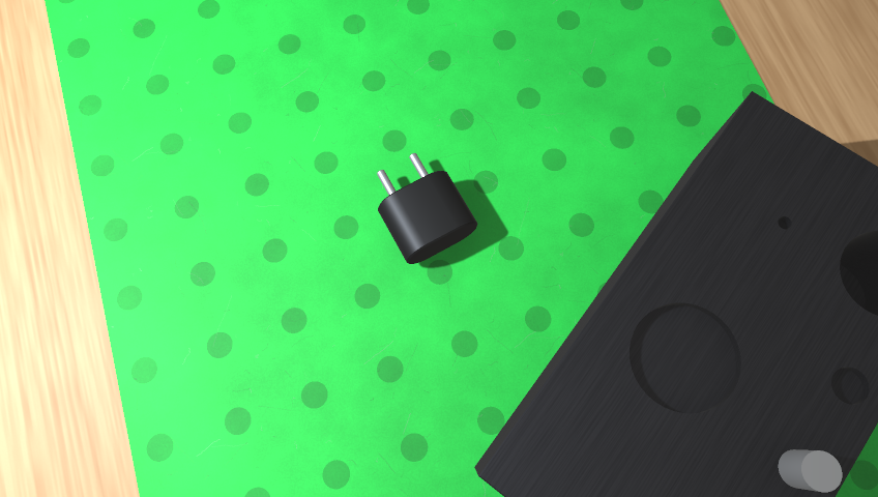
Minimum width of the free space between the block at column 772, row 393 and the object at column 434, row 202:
6.8 cm
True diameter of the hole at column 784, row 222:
0.5 cm
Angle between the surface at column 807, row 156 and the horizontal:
0°
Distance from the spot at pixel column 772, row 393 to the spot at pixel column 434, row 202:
16.7 cm
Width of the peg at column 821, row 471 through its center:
1.3 cm
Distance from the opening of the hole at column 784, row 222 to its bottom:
0.5 cm
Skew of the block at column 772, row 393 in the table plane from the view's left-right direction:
53°
